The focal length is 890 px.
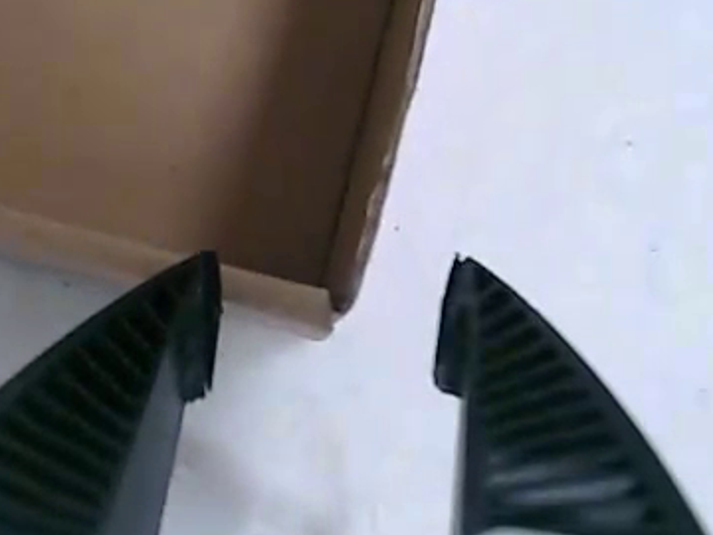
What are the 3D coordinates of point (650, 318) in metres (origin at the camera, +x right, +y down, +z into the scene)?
(0.063, 0.010, 0.200)

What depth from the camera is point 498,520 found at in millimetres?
90

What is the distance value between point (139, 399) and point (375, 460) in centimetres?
8.9

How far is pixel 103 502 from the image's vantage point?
92mm

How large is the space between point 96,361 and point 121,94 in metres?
0.11

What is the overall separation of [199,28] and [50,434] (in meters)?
0.13

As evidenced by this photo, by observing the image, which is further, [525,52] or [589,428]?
[525,52]

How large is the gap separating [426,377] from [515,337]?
75mm

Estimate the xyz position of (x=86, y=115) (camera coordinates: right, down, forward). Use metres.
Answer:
(-0.063, -0.035, 0.201)

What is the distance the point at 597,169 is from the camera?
207 millimetres

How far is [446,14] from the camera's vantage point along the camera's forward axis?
0.700ft

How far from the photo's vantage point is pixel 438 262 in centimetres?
19.9

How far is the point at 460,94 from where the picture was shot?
209 millimetres

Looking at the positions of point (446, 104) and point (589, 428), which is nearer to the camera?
point (589, 428)

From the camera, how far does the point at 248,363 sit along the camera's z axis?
0.19 meters

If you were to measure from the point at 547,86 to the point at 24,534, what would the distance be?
16.2cm

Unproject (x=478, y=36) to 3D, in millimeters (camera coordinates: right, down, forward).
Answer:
(29, -55, 213)

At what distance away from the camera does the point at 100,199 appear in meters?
0.20

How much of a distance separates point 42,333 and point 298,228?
2.34 inches

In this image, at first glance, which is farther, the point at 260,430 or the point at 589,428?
the point at 260,430

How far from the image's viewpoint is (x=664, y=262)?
204 mm
